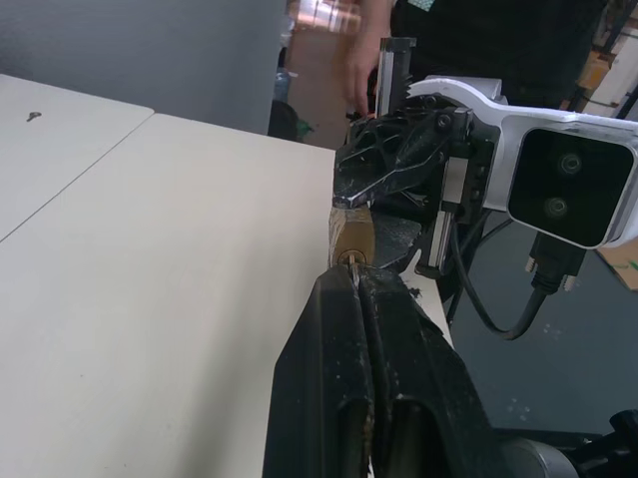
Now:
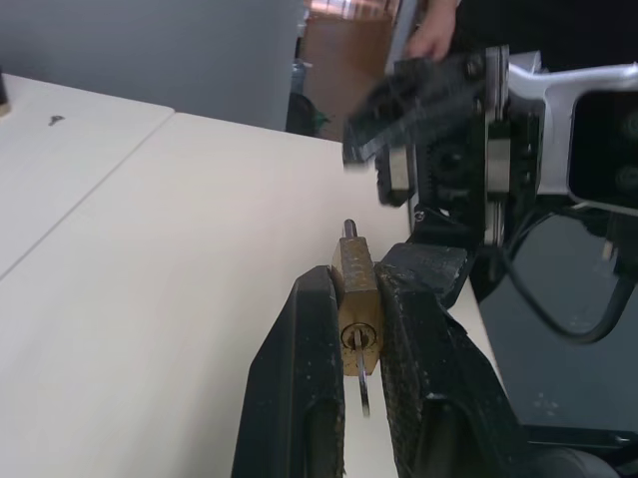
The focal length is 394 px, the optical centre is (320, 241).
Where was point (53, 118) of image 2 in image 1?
[31, 114]
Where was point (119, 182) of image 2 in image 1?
[94, 178]
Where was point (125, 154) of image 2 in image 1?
[102, 151]
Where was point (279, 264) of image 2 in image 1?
[249, 261]
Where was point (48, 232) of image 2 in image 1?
[19, 224]
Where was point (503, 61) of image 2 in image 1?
moved
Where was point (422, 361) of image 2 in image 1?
on the gripper
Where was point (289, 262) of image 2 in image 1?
[259, 260]
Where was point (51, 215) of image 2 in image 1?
[23, 207]
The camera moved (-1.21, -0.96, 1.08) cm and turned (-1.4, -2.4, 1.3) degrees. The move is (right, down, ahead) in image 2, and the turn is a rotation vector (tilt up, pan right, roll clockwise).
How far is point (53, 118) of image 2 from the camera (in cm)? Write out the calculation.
Match in image 1: (31, 114)
Lens distortion: too large to triangulate
Estimated depth ~ 50.5 cm
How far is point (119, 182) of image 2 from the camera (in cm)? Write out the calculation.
Match in image 1: (94, 178)
Lens distortion: small
Without the rotation = (94, 178) rotated by (1.4, 2.4, -1.3) degrees = (113, 175)
Parallax in y = 175 - 182 = -7 px, too small to triangulate
Estimated depth ~ 41.5 cm
